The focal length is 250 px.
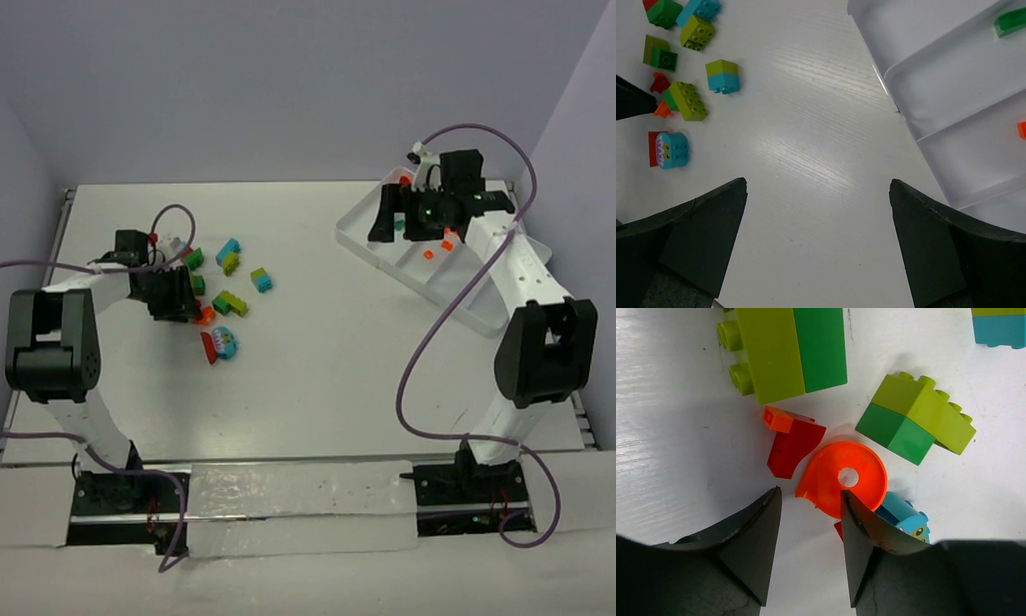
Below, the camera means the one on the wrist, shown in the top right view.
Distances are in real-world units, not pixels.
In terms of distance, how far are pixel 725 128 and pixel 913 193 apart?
0.356m

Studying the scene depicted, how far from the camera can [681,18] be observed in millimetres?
376

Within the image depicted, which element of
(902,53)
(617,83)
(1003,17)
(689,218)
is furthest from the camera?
(617,83)

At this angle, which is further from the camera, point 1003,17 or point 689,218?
point 1003,17

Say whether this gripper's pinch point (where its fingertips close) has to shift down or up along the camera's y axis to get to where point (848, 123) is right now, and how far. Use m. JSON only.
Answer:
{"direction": "up", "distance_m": 0.055}

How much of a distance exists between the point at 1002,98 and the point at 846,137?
0.562ft

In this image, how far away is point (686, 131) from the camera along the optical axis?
1.442 feet

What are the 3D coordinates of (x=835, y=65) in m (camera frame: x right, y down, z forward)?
(0.013, -0.112, 0.321)

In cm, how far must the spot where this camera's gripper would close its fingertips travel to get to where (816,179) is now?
20.0

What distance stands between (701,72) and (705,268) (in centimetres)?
39.2

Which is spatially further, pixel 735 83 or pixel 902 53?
pixel 735 83

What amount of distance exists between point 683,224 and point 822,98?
270 millimetres

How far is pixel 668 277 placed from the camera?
77 mm

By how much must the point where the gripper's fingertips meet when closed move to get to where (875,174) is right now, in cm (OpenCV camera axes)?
(6.7, 0.8, 16.7)

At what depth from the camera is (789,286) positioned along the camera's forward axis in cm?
38.6

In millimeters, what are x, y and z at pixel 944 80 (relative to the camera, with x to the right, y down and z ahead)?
(129, -79, 272)

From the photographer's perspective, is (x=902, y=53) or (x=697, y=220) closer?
(x=697, y=220)

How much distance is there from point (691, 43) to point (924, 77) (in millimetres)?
344

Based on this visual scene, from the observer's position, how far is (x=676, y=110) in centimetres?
44.4

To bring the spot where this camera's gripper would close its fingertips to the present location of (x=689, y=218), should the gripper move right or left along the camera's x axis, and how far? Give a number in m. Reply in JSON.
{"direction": "left", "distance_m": 0.043}

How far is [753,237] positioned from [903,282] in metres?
0.234

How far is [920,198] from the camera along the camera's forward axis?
0.108 m

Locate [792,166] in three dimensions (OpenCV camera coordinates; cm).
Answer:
(-4.8, 1.9, 36.2)

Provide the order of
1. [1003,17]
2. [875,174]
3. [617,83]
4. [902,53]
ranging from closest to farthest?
[1003,17], [902,53], [875,174], [617,83]

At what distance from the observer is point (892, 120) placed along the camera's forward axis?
301 millimetres

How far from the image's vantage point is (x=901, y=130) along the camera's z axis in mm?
298

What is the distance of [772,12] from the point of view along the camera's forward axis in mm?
349
